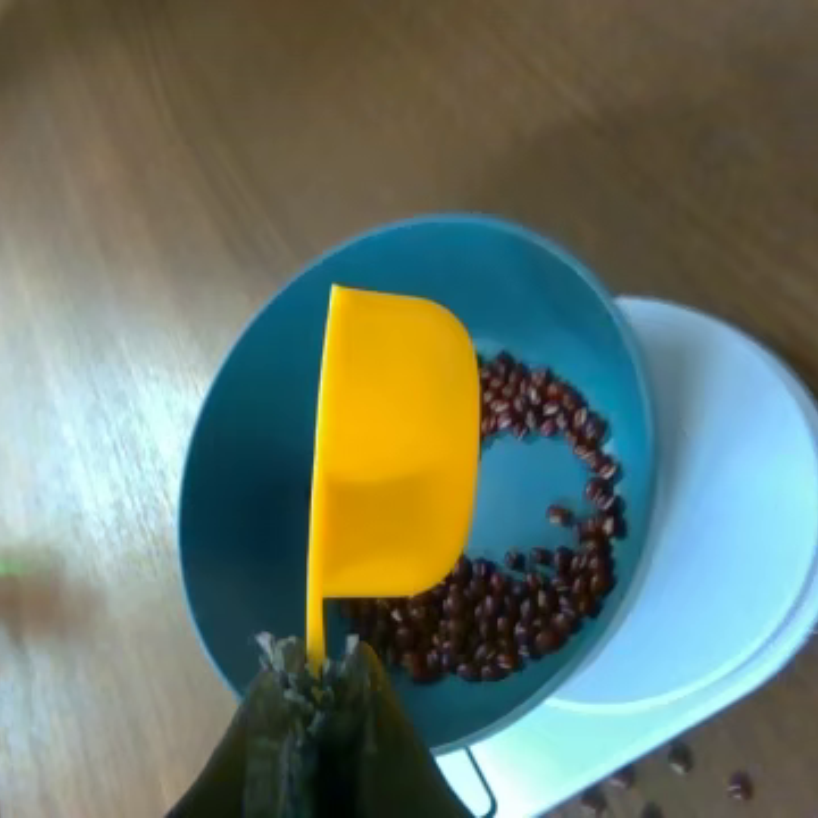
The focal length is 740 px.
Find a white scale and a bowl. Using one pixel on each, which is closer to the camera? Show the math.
White scale: pixel (728, 601), depth ~ 21.7 cm
Bowl: pixel (530, 303), depth ~ 26.1 cm
Comparison: 21.7 < 26.1
Closer to the camera: white scale
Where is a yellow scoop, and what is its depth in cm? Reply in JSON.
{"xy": [394, 485], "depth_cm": 13.6}
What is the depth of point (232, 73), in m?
0.514
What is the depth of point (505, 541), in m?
0.259
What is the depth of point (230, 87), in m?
0.510
